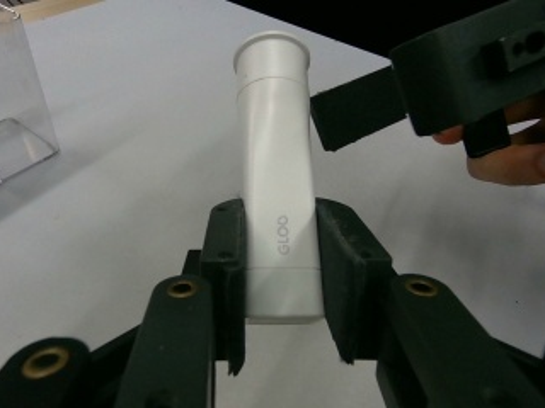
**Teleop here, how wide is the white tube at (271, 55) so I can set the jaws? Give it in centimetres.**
1.6 centimetres

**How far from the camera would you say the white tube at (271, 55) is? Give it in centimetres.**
9.9 centimetres

